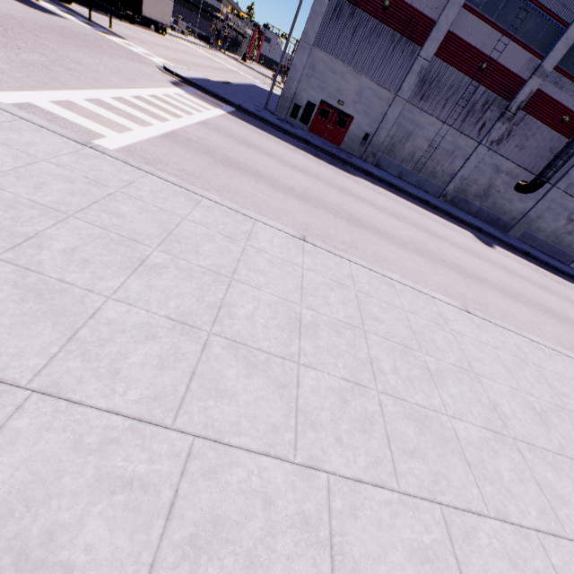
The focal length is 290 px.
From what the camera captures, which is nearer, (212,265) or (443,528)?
(443,528)

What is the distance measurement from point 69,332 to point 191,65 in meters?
32.0

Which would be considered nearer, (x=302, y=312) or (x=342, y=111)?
(x=302, y=312)

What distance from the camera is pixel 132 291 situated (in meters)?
3.66

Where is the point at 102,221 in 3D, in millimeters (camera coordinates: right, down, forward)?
(-2845, -1004, 4430)

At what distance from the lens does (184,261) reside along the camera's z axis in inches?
178

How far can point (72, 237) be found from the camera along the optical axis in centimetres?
393

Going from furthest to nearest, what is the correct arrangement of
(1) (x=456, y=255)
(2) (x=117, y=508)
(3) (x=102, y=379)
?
(1) (x=456, y=255), (3) (x=102, y=379), (2) (x=117, y=508)

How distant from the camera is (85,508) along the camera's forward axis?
80.4 inches

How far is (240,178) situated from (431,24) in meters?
20.9

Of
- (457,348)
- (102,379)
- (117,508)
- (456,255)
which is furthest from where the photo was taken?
(456,255)

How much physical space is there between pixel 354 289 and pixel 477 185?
2589cm

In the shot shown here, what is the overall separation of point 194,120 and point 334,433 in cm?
1332

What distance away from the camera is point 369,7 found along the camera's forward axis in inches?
754

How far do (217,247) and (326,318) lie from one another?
2315mm

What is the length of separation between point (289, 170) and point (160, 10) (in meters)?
39.9

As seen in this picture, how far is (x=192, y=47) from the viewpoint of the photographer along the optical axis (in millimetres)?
44031

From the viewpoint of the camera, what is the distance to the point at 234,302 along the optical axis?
4.29 metres

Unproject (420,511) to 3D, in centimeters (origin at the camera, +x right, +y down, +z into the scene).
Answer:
(142, 239, 305)

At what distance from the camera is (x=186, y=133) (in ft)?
34.4

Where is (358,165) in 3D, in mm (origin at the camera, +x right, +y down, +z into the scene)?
(5085, -8667, 20469)

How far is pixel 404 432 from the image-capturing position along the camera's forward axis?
376 centimetres

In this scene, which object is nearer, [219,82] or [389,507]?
[389,507]
